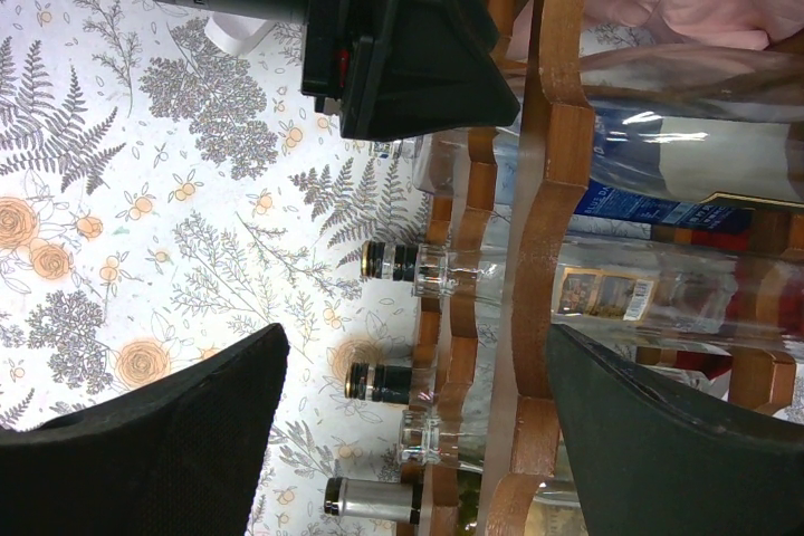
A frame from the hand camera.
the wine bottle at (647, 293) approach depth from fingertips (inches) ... 3
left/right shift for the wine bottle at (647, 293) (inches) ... 5 right
